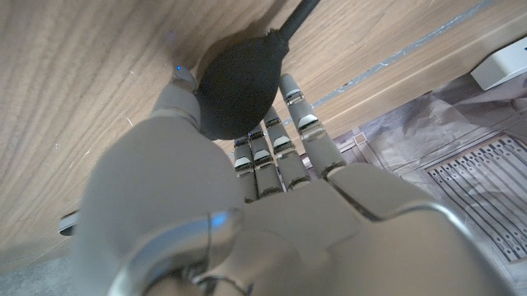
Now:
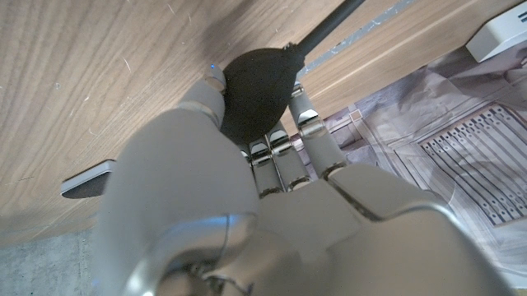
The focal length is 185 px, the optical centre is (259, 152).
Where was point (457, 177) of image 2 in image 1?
[467, 207]
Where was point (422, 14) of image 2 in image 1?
[429, 53]
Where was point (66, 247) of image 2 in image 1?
[63, 271]
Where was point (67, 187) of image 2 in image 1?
[65, 225]
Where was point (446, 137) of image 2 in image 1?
[454, 165]
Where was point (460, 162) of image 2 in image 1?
[470, 191]
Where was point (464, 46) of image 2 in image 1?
[469, 73]
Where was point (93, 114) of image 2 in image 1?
[94, 163]
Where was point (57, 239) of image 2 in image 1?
[54, 262]
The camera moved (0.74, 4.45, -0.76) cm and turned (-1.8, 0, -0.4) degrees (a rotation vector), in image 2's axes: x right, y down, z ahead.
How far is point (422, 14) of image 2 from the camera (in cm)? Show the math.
Match in image 1: (429, 53)
Lens distortion: small, but non-square pixels can throw off triangulation
Depth ≈ 25.1 cm
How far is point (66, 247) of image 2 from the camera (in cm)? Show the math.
Match in image 1: (63, 271)
Lens distortion: small, but non-square pixels can throw off triangulation
Depth ≈ 71.7 cm
